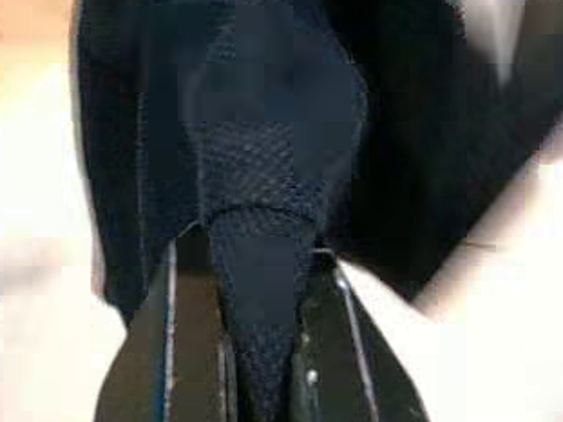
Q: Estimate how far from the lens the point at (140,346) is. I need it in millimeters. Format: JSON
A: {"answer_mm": 74}
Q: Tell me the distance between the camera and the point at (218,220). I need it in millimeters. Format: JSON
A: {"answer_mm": 83}
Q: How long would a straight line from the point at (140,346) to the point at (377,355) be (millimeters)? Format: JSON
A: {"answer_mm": 24}
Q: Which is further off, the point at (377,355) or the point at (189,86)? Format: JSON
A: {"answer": "point at (189,86)"}
